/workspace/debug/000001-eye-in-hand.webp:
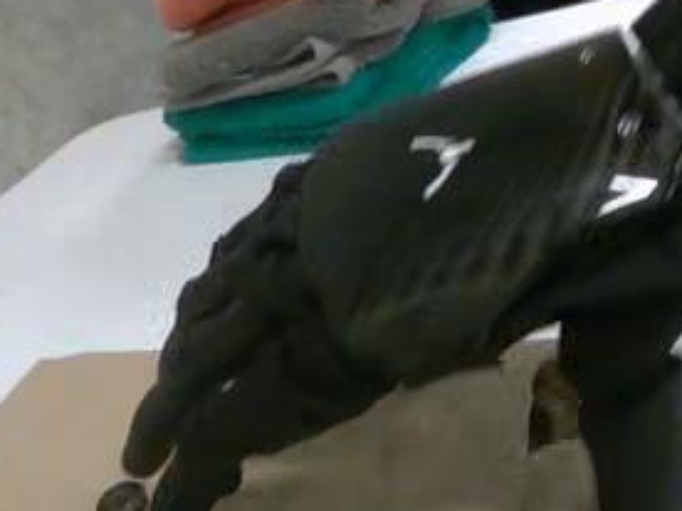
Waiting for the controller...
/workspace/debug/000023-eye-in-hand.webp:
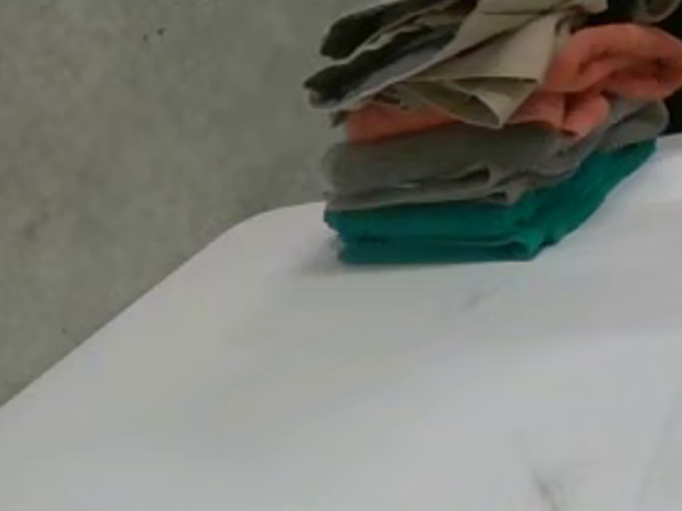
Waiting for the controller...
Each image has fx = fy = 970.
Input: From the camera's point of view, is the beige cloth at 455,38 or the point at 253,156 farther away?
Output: the point at 253,156
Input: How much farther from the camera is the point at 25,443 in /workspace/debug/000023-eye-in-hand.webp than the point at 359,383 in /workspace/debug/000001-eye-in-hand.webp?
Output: 47.4 cm
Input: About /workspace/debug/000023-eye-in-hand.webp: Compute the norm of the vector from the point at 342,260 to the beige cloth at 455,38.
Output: 25.1 cm
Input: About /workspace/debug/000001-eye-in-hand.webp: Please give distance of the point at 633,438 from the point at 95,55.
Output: 87.0 cm
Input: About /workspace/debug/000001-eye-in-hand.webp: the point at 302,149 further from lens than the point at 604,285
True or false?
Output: true
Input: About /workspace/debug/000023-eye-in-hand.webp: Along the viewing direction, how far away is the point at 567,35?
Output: 59.1 cm
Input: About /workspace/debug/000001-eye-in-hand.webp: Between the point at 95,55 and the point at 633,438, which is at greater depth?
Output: the point at 95,55
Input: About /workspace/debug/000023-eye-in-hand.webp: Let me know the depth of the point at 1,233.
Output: 80.1 cm
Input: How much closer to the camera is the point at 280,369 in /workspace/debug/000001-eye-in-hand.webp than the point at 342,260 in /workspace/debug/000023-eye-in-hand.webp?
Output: 53.4 cm
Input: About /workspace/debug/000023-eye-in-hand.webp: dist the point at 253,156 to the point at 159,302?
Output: 23.6 cm
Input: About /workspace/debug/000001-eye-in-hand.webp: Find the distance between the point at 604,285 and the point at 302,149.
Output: 46.3 cm
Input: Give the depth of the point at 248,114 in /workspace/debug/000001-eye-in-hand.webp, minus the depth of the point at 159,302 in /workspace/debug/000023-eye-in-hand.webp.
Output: -19.1 cm
